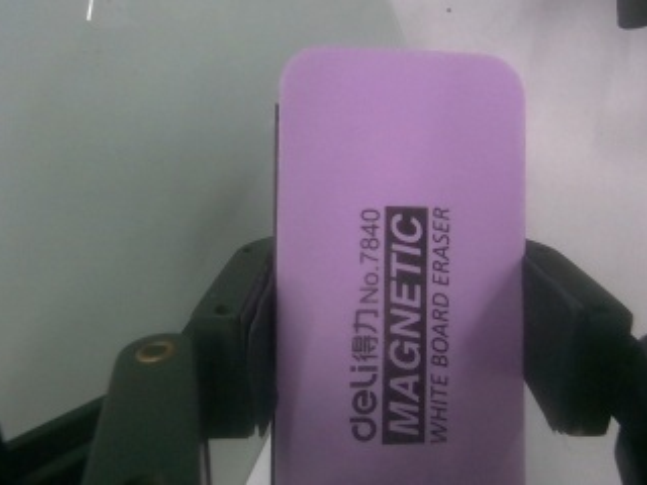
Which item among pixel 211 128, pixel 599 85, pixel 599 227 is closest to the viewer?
pixel 211 128

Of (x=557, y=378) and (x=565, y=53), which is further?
(x=565, y=53)

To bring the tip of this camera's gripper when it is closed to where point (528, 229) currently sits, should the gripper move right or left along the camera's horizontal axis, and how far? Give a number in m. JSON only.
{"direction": "right", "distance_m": 0.080}

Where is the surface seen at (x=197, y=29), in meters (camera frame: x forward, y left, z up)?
(0.125, 0.035, 0.060)

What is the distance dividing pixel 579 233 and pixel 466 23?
0.148 meters

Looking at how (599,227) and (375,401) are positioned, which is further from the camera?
(599,227)

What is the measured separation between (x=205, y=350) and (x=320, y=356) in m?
0.023

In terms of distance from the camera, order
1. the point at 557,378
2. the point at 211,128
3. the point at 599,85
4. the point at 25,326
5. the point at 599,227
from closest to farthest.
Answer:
the point at 557,378 < the point at 25,326 < the point at 211,128 < the point at 599,227 < the point at 599,85

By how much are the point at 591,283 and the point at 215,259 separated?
106 millimetres

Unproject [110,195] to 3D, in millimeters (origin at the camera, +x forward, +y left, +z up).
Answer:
(113, 53, 12)

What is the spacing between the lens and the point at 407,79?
0.280 feet

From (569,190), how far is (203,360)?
19.9cm

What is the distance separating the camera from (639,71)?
0.757ft

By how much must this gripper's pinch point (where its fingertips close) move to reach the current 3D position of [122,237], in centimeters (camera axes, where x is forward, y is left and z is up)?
(0.5, 6.9, 0.9)

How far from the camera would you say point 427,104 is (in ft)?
0.281

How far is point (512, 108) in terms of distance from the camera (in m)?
0.086

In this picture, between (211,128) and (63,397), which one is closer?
(63,397)

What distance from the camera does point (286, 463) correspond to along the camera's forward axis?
0.082 m

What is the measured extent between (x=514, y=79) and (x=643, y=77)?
0.680ft

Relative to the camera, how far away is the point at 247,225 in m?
0.151

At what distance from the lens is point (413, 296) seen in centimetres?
8.4

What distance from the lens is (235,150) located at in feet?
0.464

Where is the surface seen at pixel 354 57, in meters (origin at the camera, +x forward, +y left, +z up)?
(0.085, -0.006, 0.036)

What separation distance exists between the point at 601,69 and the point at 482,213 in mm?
214

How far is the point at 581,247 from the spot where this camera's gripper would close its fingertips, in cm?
13.1

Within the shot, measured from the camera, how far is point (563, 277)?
0.251 feet

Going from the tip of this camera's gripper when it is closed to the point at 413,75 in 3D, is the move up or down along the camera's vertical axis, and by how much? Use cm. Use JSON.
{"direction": "up", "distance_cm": 4.0}
